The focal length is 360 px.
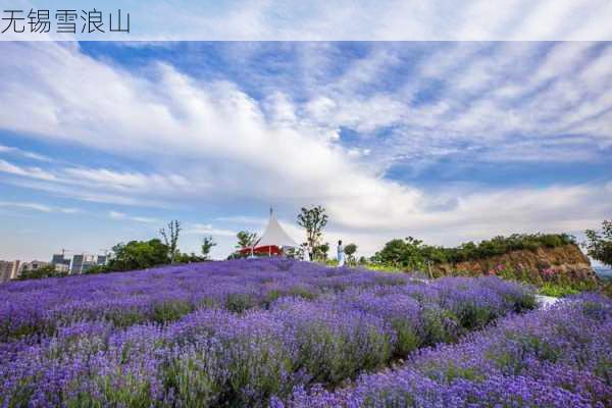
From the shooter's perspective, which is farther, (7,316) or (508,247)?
(508,247)

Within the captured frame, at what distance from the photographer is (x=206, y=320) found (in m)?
3.01

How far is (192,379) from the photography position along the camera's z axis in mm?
2014

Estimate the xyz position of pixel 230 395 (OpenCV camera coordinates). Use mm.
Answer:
(-499, 1255, 2344)

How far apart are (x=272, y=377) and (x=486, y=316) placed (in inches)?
130

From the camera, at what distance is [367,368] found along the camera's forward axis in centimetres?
308

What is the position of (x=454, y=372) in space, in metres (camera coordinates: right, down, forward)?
(0.86, 0.98, 2.08)

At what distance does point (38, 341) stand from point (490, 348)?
3811mm

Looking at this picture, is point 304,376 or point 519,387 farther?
point 304,376

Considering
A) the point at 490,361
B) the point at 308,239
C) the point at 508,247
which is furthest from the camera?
the point at 308,239

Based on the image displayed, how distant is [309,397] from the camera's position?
1796mm

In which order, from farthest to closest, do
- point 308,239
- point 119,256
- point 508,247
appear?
1. point 308,239
2. point 119,256
3. point 508,247

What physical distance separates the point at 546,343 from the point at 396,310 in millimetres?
1430

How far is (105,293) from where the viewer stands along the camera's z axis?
5.03m

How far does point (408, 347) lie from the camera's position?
11.3ft

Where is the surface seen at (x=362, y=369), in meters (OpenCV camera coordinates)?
(0.48, 1.39, 3.00)

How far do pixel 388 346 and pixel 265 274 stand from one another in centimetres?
430

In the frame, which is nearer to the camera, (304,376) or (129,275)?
(304,376)

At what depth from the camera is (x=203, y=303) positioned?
13.9 feet

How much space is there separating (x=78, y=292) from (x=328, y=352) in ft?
14.0

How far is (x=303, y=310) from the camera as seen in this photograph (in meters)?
3.33

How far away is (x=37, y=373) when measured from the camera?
1.96 m

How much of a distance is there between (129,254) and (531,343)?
751 inches
